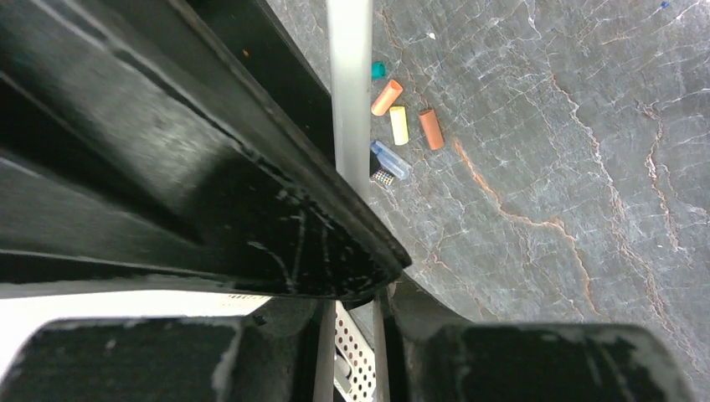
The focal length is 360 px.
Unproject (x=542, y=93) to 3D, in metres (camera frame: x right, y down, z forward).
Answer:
(0.121, -0.073, 0.240)

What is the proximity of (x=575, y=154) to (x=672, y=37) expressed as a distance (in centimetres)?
8.1

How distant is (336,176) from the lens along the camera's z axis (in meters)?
0.07

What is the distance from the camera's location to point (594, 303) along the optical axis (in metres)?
0.30

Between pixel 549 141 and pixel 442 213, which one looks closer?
pixel 549 141

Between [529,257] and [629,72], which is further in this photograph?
[529,257]

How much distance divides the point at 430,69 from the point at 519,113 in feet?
0.23

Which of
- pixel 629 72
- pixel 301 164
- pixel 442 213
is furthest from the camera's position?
pixel 442 213

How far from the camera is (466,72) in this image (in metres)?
0.26

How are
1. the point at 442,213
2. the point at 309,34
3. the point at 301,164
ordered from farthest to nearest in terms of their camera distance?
the point at 442,213, the point at 309,34, the point at 301,164

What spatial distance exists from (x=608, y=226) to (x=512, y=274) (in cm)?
9.2

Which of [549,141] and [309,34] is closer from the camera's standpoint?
[549,141]

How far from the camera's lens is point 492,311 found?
0.37m

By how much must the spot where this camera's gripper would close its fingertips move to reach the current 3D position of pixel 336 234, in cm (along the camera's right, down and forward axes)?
(-0.2, -1.3, -8.3)

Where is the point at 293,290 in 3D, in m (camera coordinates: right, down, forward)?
(-0.014, 0.018, 0.075)

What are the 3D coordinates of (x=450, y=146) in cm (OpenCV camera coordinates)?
(7.3, -4.6, 29.4)

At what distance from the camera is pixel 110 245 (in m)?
0.06

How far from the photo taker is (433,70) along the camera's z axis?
26.9 cm

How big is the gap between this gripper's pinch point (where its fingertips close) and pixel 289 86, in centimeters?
7.2

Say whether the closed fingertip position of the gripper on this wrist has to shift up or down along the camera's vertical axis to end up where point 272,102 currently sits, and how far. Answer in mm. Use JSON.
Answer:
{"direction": "up", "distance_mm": 34}

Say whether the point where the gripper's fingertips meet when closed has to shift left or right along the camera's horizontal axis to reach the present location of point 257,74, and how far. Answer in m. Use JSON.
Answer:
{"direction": "left", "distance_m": 0.026}

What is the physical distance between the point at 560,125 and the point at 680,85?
0.06m

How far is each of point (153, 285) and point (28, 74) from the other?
0.125 ft

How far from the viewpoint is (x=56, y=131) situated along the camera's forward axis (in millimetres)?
44

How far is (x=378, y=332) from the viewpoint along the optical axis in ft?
0.27

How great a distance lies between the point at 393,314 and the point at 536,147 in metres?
0.23

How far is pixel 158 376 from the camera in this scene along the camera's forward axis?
3.1 cm
